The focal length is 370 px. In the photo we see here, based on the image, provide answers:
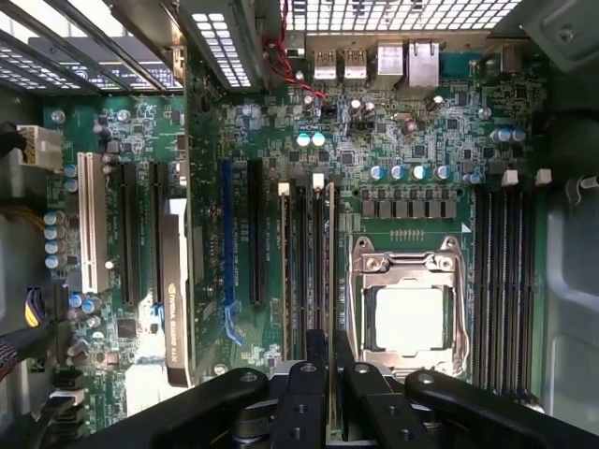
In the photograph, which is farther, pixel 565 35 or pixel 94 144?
pixel 94 144

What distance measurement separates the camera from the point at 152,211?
0.227m

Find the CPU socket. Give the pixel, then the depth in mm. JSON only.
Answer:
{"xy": [409, 316], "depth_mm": 232}

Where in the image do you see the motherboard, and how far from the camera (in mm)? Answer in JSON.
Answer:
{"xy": [421, 125], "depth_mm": 232}

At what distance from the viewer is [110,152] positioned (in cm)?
23.2

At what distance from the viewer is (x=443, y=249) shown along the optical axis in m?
0.235

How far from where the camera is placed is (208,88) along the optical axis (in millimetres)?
194

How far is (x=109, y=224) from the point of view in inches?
9.25

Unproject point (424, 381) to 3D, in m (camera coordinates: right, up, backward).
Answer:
(0.034, -0.042, -0.100)

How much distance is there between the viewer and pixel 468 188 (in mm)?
234

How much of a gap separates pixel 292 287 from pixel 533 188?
0.158m

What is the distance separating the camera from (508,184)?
218 millimetres

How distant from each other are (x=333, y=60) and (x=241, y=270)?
0.460 ft

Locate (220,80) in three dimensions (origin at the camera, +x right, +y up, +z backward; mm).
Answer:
(-44, 82, -204)

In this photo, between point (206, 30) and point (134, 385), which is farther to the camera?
point (134, 385)

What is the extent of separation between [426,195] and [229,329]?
0.489ft

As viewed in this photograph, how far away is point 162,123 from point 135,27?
0.297 ft

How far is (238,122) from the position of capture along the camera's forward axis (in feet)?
0.765
